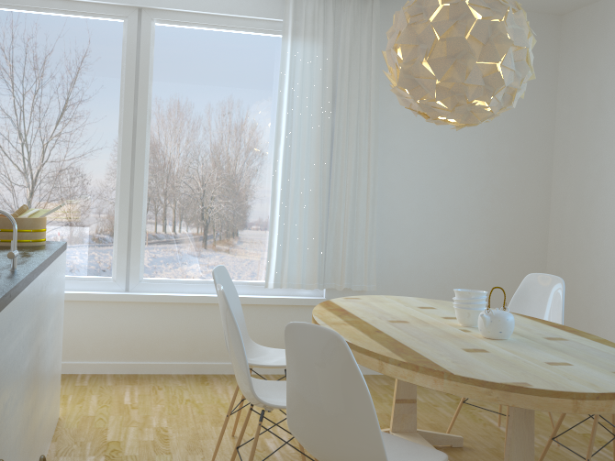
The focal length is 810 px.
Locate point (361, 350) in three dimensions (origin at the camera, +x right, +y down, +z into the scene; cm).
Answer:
(20, 44, 297)

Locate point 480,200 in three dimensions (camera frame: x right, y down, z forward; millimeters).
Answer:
(1273, -223, 5955)

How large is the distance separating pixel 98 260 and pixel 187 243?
23.8 inches

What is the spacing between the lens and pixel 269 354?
13.5 feet

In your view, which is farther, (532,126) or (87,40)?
(532,126)

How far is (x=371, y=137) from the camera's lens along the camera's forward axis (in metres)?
5.67

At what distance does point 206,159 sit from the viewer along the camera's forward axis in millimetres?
5616

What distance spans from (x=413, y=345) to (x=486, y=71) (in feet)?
3.65

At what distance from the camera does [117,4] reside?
17.6 ft

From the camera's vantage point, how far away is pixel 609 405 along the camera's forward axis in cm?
244

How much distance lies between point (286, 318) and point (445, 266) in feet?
4.03

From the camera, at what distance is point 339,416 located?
2342 millimetres

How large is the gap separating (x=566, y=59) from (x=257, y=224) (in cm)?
257

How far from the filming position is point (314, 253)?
558 cm

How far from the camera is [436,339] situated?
3.21 metres

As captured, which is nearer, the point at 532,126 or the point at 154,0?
the point at 154,0

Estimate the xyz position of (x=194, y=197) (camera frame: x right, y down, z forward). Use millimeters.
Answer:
(-781, -228, 5613)

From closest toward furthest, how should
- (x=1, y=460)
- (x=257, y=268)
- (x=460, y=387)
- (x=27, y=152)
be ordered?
1. (x=1, y=460)
2. (x=460, y=387)
3. (x=27, y=152)
4. (x=257, y=268)

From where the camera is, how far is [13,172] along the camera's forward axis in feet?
17.6

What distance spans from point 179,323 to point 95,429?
4.57 feet

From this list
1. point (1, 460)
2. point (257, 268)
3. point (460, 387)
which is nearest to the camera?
point (1, 460)

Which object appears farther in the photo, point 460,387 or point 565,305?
point 565,305

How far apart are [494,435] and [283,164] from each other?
2.26 m
